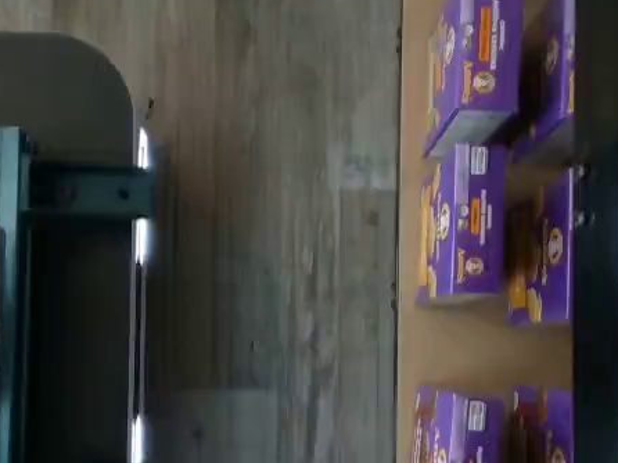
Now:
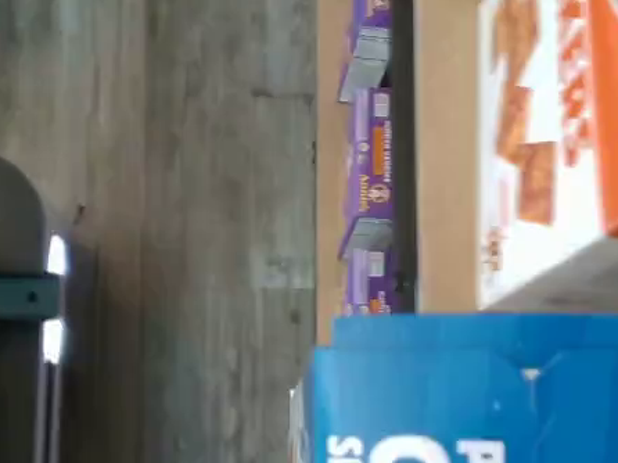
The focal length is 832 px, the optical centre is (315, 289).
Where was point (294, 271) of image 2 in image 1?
[373, 170]
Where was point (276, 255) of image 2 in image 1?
[354, 153]
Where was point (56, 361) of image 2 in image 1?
[142, 260]
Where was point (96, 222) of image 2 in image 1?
[167, 116]
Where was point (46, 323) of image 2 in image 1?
[137, 221]
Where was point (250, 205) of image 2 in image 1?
[327, 99]
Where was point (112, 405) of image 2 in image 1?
[187, 307]
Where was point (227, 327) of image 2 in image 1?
[304, 229]
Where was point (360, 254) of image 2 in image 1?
[463, 150]
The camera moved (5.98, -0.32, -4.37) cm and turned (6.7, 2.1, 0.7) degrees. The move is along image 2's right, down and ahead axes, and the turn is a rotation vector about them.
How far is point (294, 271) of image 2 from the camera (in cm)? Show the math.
Match in image 1: (373, 170)
Lens distortion: small
Corrected for the turn = (373, 170) rotated by (-6.7, -2.1, -0.7) degrees = (341, 268)
Shift in x = 341 - 294 = 47 px
Pixels from centre = 341 - 315 = 26 px
Depth = (focal length * move right - pixels from centre * move ahead) / shift = (832 * 5.98 - 26 * (-4.37)) / 47 = (4975.36 - (-113.62)) / 47 = 5088.98 / 47 = 108.3 cm
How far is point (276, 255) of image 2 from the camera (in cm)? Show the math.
Match in image 1: (354, 153)
Lens distortion: small
Corrected for the turn = (354, 153) rotated by (-6.7, -2.1, -0.7) degrees = (322, 251)
Shift in x = 322 - 276 = 46 px
Pixels from centre = 322 - 315 = 7 px
Depth = (focal length * move right - pixels from centre * move ahead) / shift = (832 * 5.98 - 7 * (-4.37)) / 46 = (4975.36 - (-30.59)) / 46 = 5005.95 / 46 = 108.8 cm
